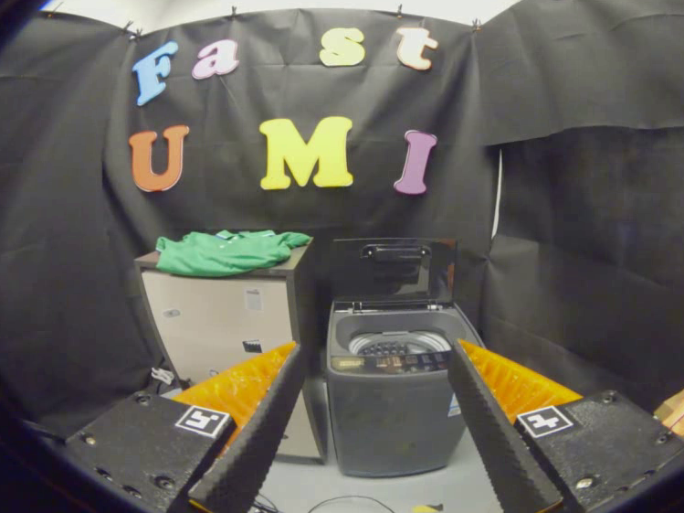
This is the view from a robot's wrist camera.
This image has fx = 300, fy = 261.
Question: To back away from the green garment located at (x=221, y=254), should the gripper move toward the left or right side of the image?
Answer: Right

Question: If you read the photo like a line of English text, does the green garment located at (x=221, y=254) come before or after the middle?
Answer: Before

